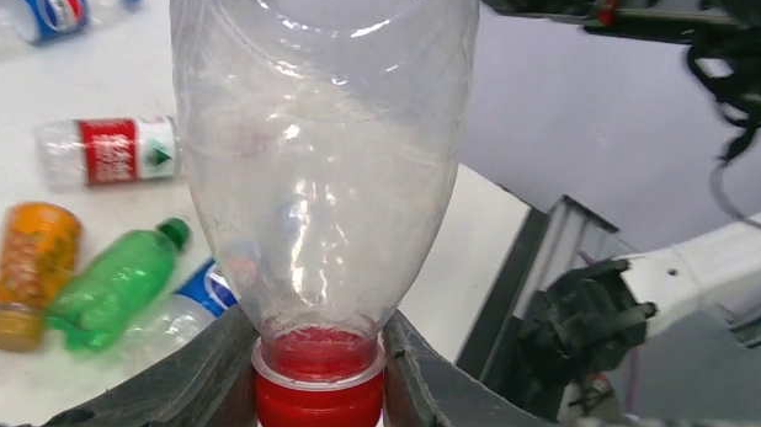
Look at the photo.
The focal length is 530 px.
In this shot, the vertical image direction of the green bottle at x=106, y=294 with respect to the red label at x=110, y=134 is down.
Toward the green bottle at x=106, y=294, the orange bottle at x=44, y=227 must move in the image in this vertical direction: down.
